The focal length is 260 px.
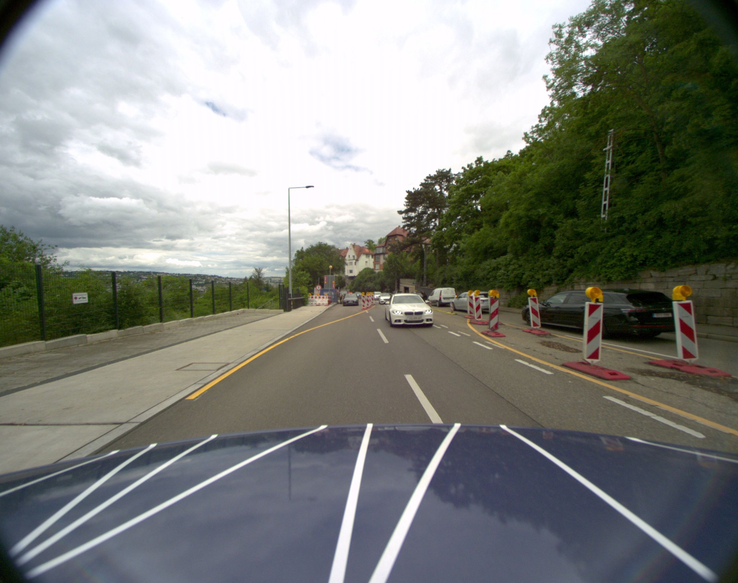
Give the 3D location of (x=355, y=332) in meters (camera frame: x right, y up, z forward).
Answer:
(-0.63, -1.57, 10.73)

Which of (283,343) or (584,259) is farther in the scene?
(584,259)

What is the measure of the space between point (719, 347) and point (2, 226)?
30992 millimetres

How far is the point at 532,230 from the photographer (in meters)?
17.0

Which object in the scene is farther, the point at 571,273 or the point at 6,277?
the point at 571,273

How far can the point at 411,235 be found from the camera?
1704 inches

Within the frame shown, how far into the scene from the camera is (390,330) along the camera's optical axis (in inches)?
432

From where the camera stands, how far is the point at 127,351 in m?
7.32

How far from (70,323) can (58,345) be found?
4.55ft

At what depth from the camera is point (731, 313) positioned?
7.96 m

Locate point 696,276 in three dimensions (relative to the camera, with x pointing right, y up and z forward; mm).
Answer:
(11063, 618, 8796)

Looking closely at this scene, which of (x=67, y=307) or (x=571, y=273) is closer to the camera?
(x=67, y=307)

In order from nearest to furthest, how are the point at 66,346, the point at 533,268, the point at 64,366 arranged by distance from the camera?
1. the point at 64,366
2. the point at 66,346
3. the point at 533,268

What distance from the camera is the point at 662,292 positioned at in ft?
32.1

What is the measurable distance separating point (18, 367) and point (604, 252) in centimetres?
1928

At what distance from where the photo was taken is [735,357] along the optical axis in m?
5.88

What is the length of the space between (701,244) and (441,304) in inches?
619

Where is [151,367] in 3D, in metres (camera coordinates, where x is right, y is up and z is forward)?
(-4.91, -1.63, 5.81)

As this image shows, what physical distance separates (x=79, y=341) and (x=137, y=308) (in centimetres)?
232

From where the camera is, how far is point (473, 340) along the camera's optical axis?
849 cm

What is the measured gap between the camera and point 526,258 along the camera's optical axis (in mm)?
17802

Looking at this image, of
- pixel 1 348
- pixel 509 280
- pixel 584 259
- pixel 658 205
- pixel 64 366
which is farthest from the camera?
pixel 509 280

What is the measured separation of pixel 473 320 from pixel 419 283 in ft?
126
